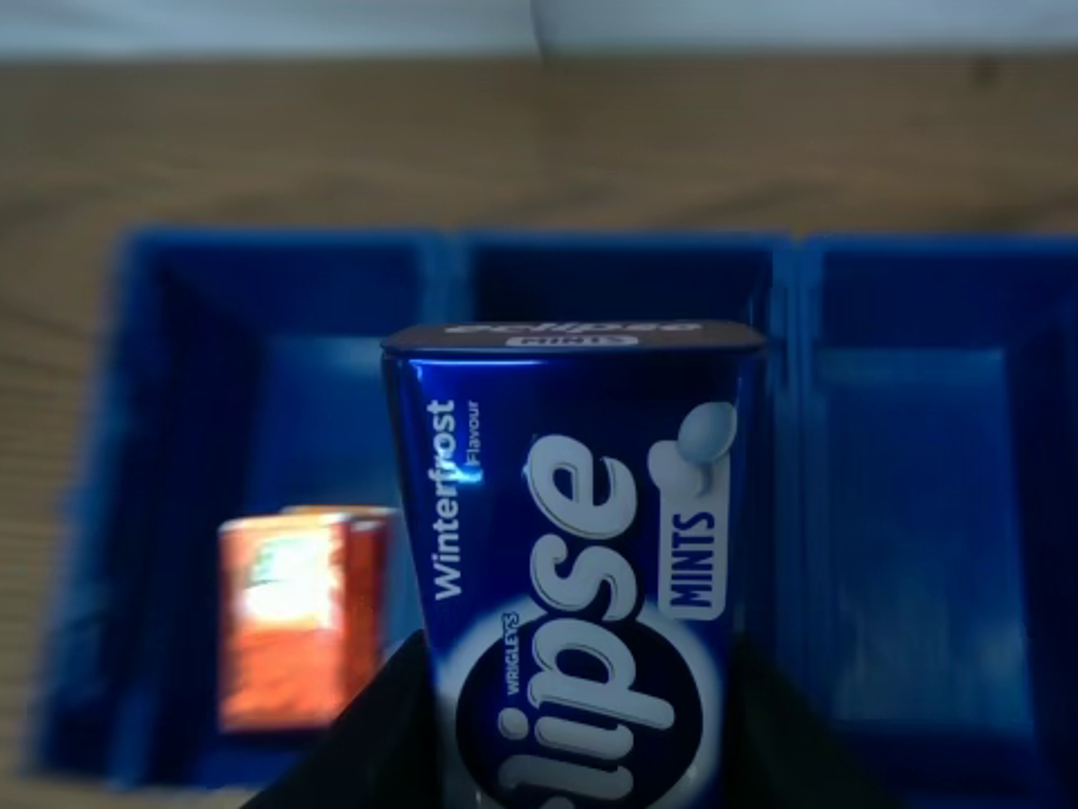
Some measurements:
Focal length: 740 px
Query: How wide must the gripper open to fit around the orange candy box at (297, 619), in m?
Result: approx. 0.050m
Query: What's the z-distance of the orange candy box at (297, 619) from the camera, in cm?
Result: approx. 22.6cm
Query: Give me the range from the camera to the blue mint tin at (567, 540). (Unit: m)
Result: approx. 0.074m
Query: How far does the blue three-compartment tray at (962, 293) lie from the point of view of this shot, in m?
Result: approx. 0.230m
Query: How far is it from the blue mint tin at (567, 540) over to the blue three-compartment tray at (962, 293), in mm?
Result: approx. 202mm
